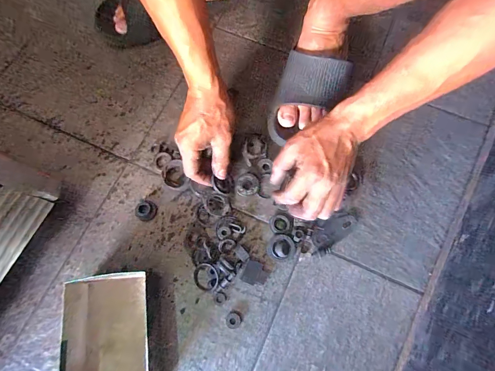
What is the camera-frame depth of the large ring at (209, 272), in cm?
40.3
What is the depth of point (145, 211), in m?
0.431
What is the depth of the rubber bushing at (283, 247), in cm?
42.0
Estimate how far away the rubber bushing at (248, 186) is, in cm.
44.3
